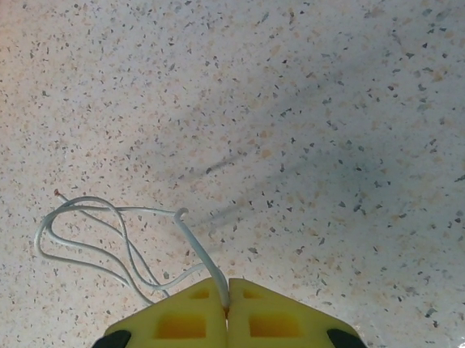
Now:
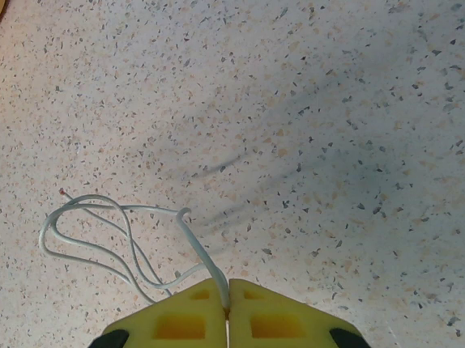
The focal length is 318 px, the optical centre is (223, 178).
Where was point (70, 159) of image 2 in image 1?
[58, 164]
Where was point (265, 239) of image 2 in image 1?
[251, 238]
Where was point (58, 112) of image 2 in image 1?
[45, 116]
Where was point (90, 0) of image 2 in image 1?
[75, 5]
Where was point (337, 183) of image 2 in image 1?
[319, 182]
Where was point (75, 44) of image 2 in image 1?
[61, 49]
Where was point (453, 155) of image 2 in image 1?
[427, 154]
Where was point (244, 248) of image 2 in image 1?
[230, 247]
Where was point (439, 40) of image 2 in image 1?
[412, 43]
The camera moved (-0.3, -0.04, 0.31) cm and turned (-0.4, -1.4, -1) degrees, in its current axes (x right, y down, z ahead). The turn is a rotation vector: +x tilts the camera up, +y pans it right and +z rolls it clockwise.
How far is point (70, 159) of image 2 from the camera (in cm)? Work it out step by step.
Match in image 1: (58, 164)
Lens distortion: small
Without the rotation = (58, 164) rotated by (0.4, 1.4, 1) degrees = (68, 159)
Shift in x = 68 − 70 = -2 px, too small to triangulate
Depth by eye ≈ 19.8 cm
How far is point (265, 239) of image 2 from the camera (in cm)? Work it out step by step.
Match in image 1: (251, 238)
Lens distortion: small
Without the rotation = (251, 238) rotated by (0.4, 1.4, 1) degrees = (258, 236)
Shift in x = 258 − 265 = -7 px, too small to triangulate
Depth by eye ≈ 14.3 cm
